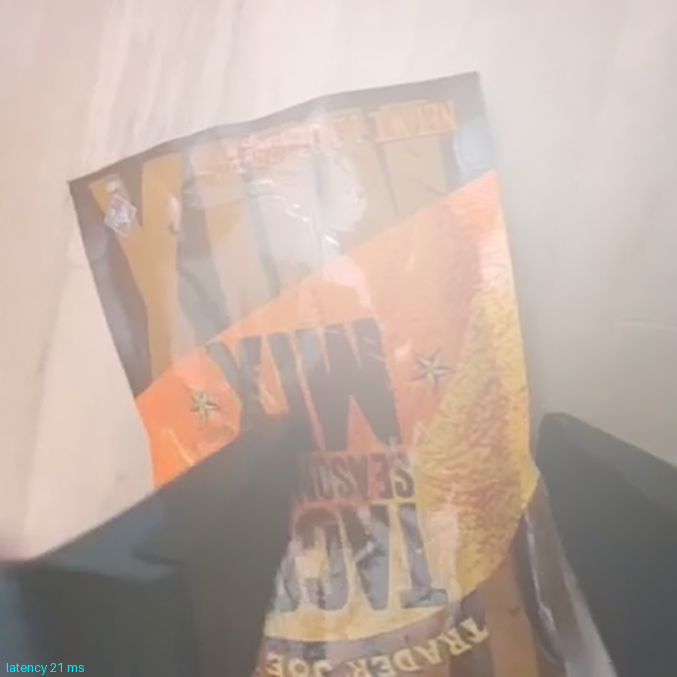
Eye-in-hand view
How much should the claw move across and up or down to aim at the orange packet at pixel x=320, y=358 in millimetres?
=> Left: 16 mm, up: 21 mm.
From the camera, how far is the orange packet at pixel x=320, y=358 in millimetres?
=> ~94 mm.
